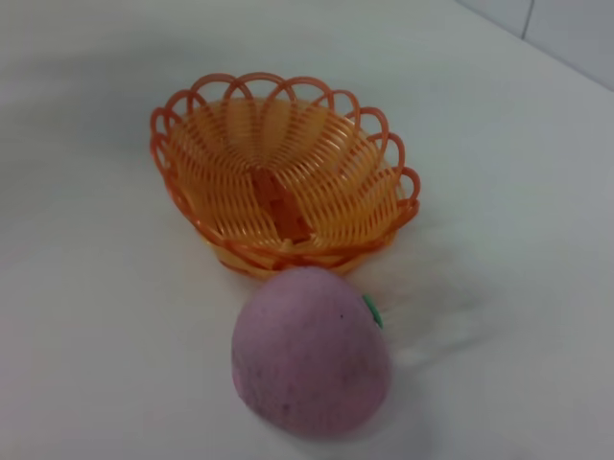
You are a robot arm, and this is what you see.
### The peach: how wide?
about 6.5cm

### Which sits further from the lens, the basket or the peach?
the basket

